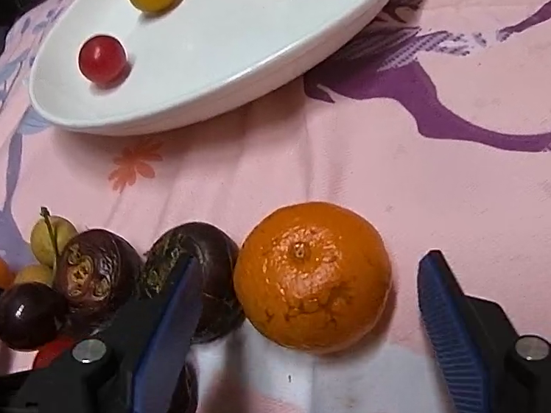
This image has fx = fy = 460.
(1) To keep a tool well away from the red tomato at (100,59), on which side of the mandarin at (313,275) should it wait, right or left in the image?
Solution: Right.
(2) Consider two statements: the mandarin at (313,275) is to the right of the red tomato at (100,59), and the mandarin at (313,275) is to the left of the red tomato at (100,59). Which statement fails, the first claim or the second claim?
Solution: The second claim.
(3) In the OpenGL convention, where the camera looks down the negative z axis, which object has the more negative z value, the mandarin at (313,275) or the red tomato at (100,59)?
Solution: The red tomato.
